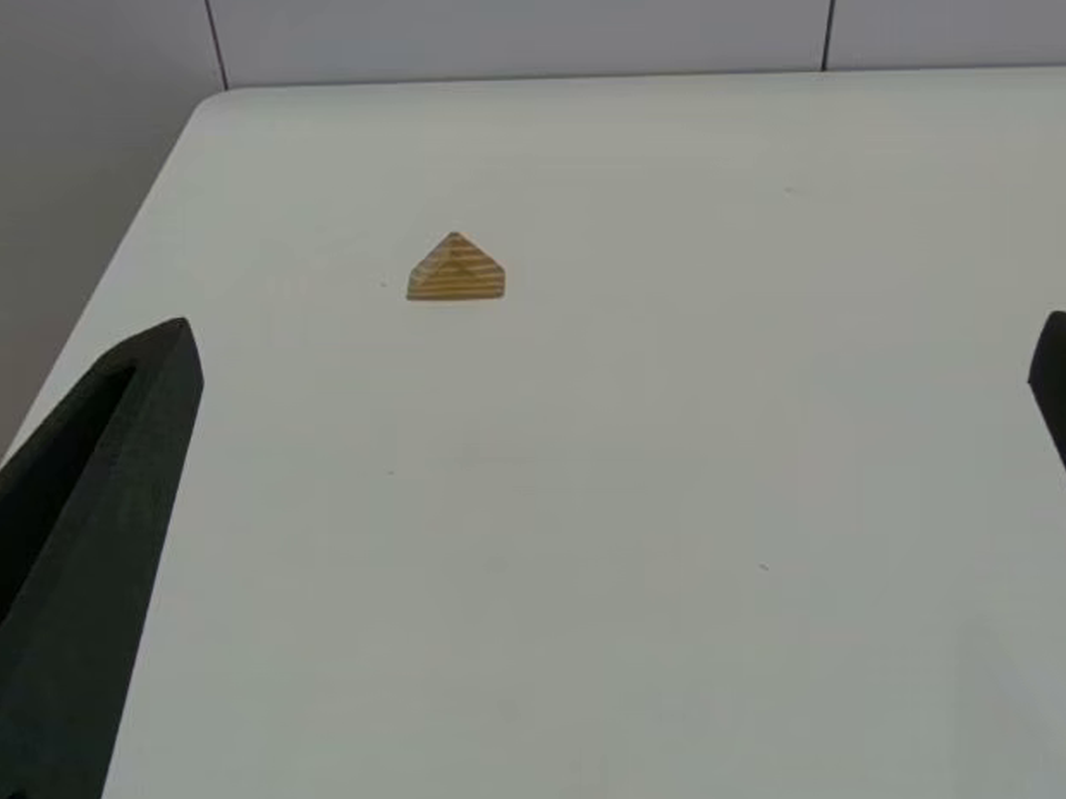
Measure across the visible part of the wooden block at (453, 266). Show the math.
Real span: about 4.3 cm
Edge pixels: (415, 266), (501, 266)
Span in the image = 501 - 415 = 86 px
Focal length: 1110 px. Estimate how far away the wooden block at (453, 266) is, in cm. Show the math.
Depth = focal length * real span / span in the image = 1110 * 4.3 / 86 = 55.5 cm
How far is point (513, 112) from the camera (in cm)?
69.3
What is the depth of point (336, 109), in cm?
70.3
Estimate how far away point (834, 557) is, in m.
0.417
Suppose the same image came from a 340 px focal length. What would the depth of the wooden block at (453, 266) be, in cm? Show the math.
Depth = focal length * real span / span in the image = 340 * 4.3 / 86 = 17.0 cm
